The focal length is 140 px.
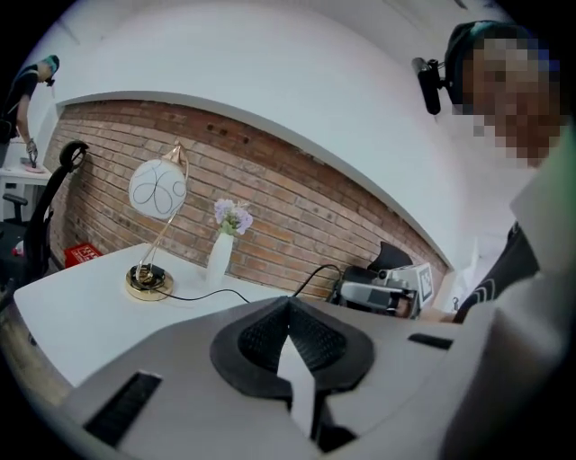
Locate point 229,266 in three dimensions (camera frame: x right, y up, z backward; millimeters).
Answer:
(-284, -175, -609)

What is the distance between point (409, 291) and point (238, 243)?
61.9 cm

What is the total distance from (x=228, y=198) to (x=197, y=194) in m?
0.146

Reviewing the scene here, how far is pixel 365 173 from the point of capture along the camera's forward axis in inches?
22.98

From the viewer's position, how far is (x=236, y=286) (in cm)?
55.6

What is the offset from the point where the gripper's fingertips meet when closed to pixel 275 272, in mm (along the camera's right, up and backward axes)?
(-72, -165, -561)

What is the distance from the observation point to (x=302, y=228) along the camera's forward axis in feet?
2.244

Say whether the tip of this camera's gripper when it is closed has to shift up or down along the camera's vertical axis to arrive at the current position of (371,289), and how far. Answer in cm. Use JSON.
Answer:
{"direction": "down", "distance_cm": 3.0}

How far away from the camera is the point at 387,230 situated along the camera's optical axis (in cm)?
85.2

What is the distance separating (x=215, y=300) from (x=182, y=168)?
1.362 ft

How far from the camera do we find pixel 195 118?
48.7 cm

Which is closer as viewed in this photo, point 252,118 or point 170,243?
point 252,118

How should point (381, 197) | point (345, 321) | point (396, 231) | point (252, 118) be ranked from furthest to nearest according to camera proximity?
point (396, 231), point (381, 197), point (252, 118), point (345, 321)

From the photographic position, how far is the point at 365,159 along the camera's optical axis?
1.896 feet

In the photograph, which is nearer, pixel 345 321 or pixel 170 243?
pixel 345 321

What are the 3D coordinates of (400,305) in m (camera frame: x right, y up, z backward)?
(0.174, -0.119, -0.160)

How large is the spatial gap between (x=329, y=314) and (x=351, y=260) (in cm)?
80.6

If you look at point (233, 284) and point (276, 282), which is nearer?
point (233, 284)

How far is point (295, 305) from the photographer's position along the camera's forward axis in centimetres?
10.0

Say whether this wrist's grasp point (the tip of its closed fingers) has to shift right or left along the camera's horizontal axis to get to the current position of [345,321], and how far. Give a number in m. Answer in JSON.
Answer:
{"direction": "right", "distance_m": 0.024}

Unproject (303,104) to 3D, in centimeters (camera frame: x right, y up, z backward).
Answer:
(6.8, 55.4, -47.1)

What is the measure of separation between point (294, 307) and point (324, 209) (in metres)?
0.654

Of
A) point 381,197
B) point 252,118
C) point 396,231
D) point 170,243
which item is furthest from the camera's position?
point 396,231

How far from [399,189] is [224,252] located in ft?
3.196

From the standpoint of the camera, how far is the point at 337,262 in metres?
0.760

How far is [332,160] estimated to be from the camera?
0.582 meters

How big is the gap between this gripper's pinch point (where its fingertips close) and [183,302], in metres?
0.420
